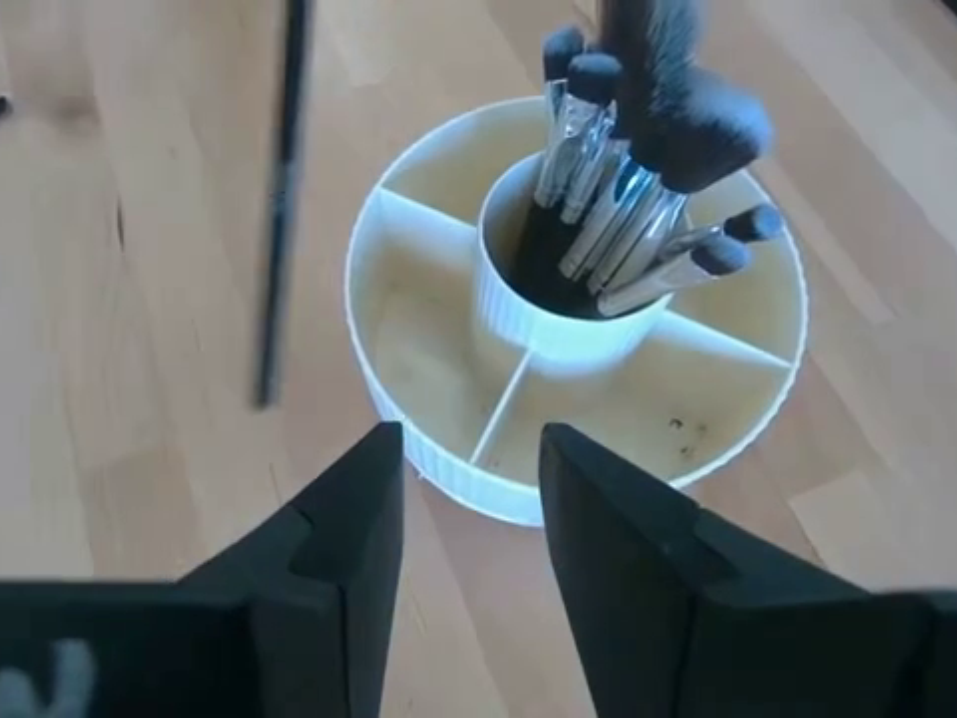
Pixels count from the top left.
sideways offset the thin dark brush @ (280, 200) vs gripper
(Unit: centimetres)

8.4cm to the left

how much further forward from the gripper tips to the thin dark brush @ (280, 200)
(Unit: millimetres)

281mm

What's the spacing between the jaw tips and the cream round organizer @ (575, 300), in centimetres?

11.9cm

